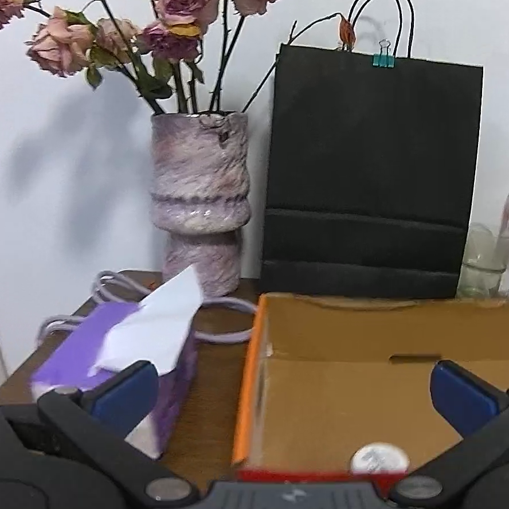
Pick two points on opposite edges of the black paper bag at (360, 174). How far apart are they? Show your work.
Real size ≈ 25.0 cm
Edges: (269, 167), (473, 183)
Size in pixels = √((473 − 269)² + (183 − 167)²) = 205 px
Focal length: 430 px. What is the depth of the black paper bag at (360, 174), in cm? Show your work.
Depth = focal length × real size / size in pixels = 430 × 25.0 / 205 = 52.4 cm
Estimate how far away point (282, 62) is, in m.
0.468
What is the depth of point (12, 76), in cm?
57.8
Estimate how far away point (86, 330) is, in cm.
32.6
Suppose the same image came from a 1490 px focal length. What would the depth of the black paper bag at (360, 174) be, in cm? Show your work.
Depth = focal length × real size / size in pixels = 1490 × 25.0 / 205 = 181.7 cm
